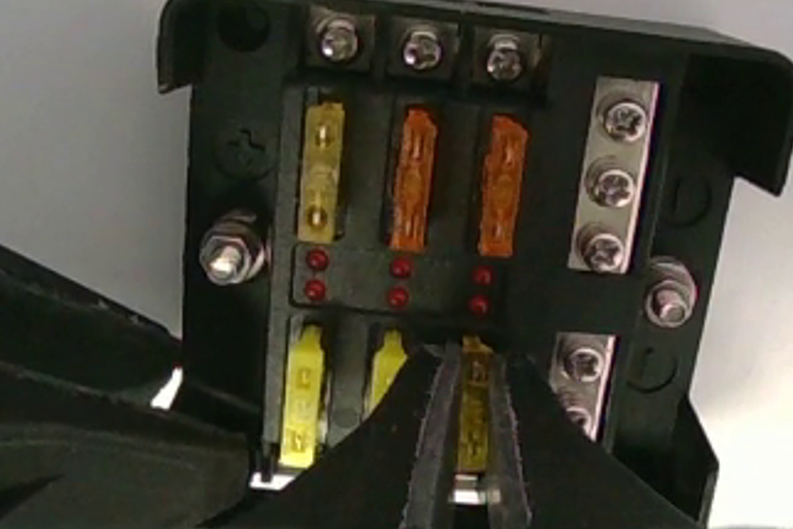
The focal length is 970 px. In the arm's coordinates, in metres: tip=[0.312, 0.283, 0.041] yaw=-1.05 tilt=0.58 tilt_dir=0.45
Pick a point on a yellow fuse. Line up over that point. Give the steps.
Yellow fuse: pixel (326, 116)
Where the gripper would land: (452, 369)
Gap right in the image ≈ -0.017 m
Gap up in the image ≈ 0.039 m
Image right, in the arm's axes = (cos(yaw), sin(yaw)) = (cos(-1.05), sin(-1.05)) = (0.498, -0.867)
Image up, in the arm's axes = (-sin(yaw), cos(yaw)) = (0.867, 0.498)
Move = gap right · image right + gap up · image up = -0.017 · (0.498, -0.867) + 0.039 · (0.867, 0.498) = (0.025, 0.034) m
New position = tip + move = (0.312, 0.283) + (0.025, 0.034) = (0.337, 0.317) m
Length of the move = √(0.025² + 0.034²) = 0.042 m
Lined up before moving (within 0.02 m)? 0.042 ≥ 0.02, so no
